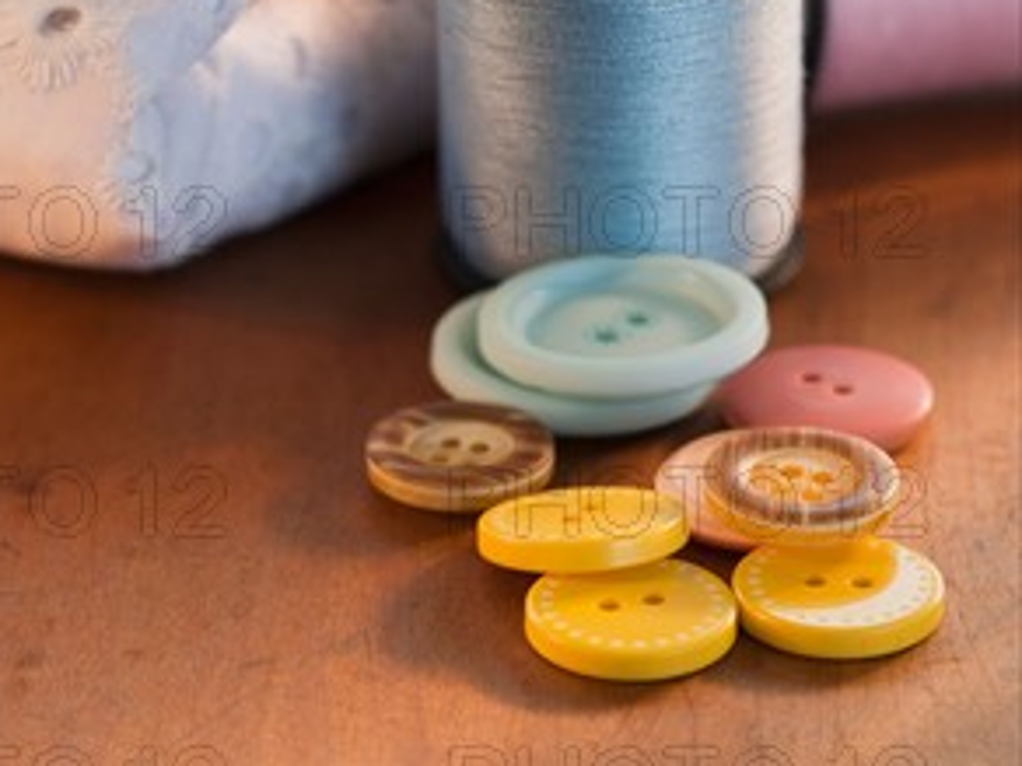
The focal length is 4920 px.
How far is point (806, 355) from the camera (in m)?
0.436
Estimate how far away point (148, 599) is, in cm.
40.9
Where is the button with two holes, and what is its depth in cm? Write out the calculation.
Position in the image: (621, 327)
Endpoints: (481, 330), (768, 320)
Span in pixels = sqrt((768 - 481)^2 + (330 - 320)^2) = 287 px
Real span ≈ 2.5 cm
Distance from the camera = focal length * real span / span in pixels = 4920 * 2.5 / 287 = 42.9 cm
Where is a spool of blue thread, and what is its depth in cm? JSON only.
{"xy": [628, 68], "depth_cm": 43.5}
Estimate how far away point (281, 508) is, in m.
0.421
